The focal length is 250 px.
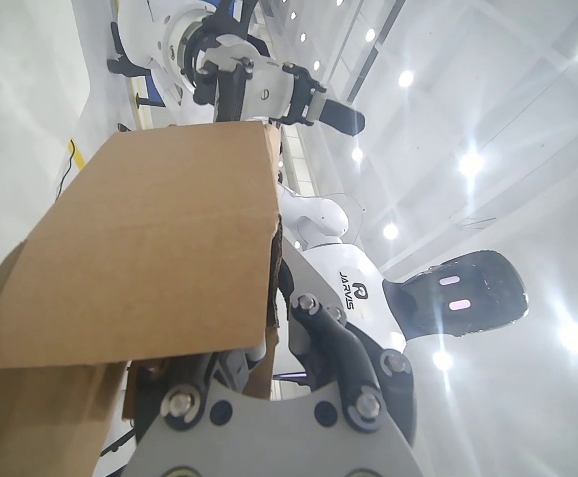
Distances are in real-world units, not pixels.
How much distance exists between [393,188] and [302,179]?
7.368 feet

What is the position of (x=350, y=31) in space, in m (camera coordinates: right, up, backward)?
(1.283, 4.320, -5.000)

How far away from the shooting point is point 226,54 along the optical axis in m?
0.186

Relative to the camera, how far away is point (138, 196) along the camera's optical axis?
71 millimetres

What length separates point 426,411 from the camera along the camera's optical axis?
157.00 inches

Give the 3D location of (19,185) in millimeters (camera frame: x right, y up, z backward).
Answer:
(-356, 70, -283)

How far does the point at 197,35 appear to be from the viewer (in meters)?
0.201

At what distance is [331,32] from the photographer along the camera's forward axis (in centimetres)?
545.3

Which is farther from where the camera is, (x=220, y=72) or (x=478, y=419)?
(x=478, y=419)

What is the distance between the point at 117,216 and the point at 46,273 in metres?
0.022

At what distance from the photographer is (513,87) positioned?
3047 mm

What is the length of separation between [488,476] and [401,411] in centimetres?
505.7

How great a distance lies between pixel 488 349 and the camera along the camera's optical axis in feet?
10.568

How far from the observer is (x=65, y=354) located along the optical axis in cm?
4.8

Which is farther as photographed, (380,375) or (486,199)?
(486,199)

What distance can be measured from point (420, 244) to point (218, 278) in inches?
196.56

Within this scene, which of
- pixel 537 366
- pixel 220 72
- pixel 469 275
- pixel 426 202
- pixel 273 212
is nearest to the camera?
pixel 273 212

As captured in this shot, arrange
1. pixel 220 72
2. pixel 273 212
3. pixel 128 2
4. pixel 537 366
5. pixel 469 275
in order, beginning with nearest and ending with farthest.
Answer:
pixel 273 212 < pixel 220 72 < pixel 128 2 < pixel 469 275 < pixel 537 366

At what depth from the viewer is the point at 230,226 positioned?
67 mm

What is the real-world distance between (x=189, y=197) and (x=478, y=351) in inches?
176.14

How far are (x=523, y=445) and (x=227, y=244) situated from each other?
184.04 inches

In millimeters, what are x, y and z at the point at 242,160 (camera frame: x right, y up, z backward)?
(-16, 27, -85)
